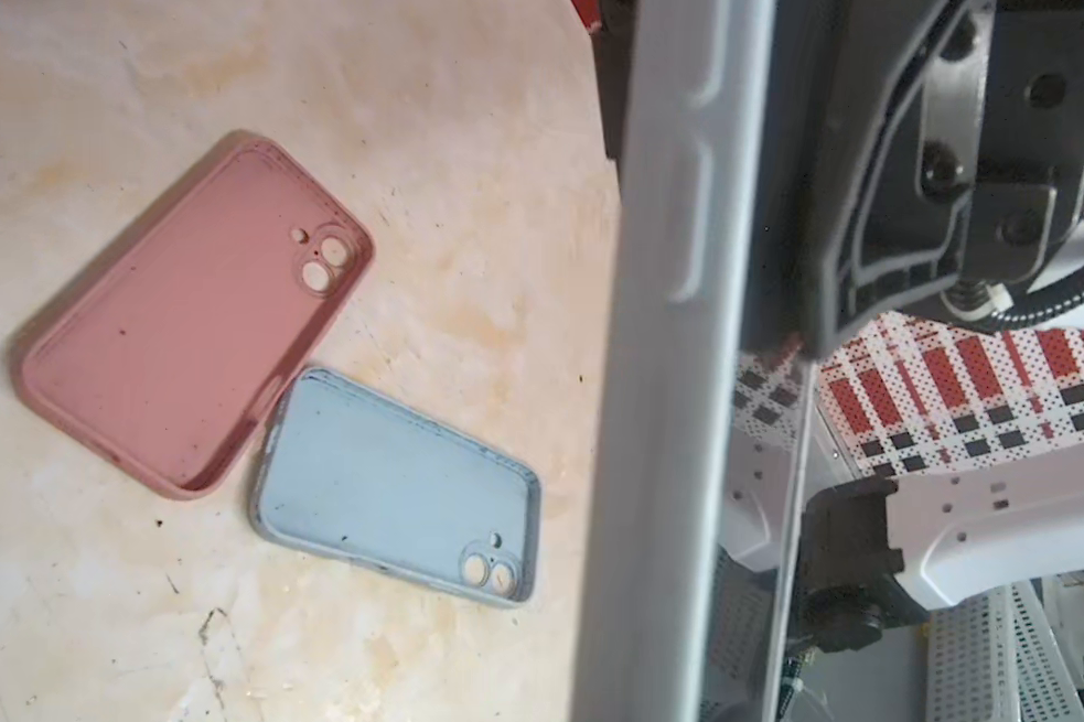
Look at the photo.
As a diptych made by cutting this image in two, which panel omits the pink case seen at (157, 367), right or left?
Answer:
Right.
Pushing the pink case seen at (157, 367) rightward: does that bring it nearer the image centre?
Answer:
Yes.
